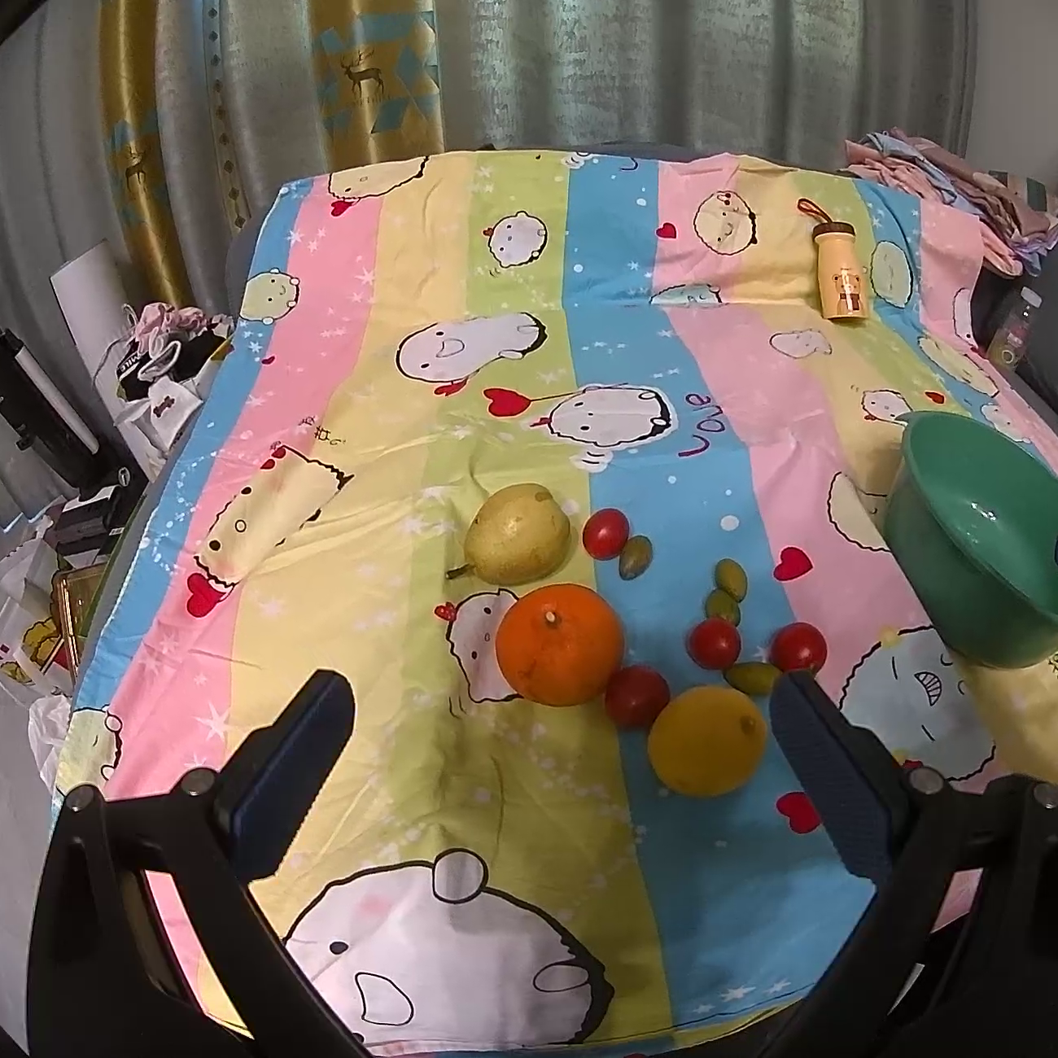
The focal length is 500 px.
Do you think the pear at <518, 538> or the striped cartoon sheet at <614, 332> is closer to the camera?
Closer: the pear

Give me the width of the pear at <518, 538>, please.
I'd put it at 5.8cm.

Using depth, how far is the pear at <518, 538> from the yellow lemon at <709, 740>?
It's about 15.1cm.

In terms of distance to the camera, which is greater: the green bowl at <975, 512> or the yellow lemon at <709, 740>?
The green bowl is deeper.

